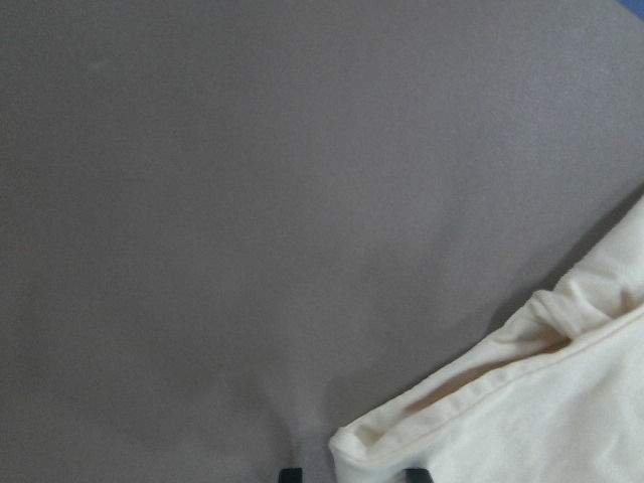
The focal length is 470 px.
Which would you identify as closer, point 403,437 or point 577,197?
point 403,437

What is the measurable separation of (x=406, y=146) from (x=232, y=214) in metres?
0.066

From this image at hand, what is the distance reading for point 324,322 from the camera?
16.4 centimetres

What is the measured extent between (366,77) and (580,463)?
0.156 m

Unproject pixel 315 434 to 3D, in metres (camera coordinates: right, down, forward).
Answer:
(-0.002, 0.066, 0.163)

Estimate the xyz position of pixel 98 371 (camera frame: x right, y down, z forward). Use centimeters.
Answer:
(-7.4, 4.2, 15.3)

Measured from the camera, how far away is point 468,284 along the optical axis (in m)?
0.171

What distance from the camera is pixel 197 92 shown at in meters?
0.159

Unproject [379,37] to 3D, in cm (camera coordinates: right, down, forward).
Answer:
(2.1, -7.4, 16.8)

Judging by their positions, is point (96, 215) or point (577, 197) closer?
point (96, 215)

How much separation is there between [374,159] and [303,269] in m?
0.047

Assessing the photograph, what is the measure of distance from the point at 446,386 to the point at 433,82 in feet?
0.359

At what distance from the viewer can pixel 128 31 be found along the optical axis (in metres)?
0.156

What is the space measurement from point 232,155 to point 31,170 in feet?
0.211

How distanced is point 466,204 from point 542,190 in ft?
0.101

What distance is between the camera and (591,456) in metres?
0.165

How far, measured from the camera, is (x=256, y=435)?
16.0cm

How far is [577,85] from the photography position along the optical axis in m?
0.178

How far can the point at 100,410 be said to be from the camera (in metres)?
0.153

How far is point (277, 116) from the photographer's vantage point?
0.162m
